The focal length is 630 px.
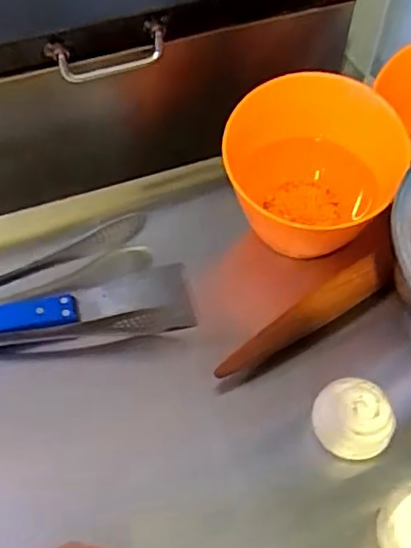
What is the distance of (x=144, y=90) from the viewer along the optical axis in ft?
2.205

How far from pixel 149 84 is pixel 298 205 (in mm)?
207

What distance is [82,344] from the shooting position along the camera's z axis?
55.9 cm

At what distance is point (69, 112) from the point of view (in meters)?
0.665

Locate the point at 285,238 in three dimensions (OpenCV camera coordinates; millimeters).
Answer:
(71, -31, 559)

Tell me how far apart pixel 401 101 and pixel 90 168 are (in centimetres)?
34.5

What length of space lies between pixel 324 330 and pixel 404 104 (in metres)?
0.264

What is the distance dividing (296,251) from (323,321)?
7.2cm

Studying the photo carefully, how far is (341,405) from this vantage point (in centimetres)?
47.0

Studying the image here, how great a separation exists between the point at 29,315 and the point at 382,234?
13.29 inches

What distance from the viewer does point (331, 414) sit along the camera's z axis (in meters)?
0.473

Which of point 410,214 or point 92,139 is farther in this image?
point 92,139

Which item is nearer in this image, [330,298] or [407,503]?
[407,503]

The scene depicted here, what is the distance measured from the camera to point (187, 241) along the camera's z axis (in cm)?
85.0

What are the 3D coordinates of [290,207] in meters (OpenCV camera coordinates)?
(0.083, -0.065, 0.615)

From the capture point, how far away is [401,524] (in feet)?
1.386

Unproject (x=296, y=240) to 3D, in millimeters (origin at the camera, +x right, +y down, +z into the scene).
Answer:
(81, -30, 561)

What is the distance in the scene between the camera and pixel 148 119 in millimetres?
708

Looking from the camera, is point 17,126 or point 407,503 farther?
point 17,126

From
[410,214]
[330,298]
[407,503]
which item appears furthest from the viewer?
[330,298]

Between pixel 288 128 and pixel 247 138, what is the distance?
4.1cm

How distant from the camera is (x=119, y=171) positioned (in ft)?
2.425

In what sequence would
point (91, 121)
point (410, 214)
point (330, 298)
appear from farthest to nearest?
point (91, 121) > point (330, 298) > point (410, 214)
